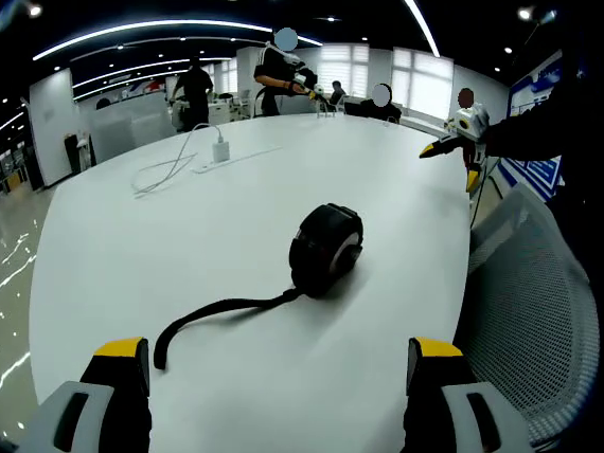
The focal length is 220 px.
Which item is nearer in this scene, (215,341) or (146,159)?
(215,341)

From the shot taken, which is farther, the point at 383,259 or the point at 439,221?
the point at 439,221

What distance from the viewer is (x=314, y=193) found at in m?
0.442

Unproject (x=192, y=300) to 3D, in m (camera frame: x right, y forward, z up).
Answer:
(-0.119, 0.214, -0.080)

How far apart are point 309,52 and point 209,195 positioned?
649.2cm

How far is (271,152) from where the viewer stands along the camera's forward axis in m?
0.657

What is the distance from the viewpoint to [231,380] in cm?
14.7

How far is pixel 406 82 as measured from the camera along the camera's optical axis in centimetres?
395.2

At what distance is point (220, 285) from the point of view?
0.236m

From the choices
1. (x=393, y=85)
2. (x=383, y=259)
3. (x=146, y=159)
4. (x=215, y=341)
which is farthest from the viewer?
(x=393, y=85)

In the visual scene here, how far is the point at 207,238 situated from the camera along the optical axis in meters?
0.303

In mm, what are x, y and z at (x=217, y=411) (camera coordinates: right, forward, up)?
(-64, 122, -145)

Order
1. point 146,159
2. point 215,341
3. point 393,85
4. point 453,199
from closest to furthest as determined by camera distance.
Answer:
1. point 215,341
2. point 453,199
3. point 146,159
4. point 393,85

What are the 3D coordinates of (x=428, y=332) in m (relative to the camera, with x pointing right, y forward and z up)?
(0.142, 0.199, -0.114)

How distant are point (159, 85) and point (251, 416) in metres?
7.066

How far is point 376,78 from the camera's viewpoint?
431.7 cm

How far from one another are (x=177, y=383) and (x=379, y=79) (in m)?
5.877

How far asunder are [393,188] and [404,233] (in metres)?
0.186

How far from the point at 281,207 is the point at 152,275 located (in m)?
0.234

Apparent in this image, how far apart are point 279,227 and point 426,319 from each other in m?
0.242

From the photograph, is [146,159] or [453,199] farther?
[146,159]

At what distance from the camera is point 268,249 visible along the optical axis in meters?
0.296

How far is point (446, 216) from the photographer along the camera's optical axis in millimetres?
419
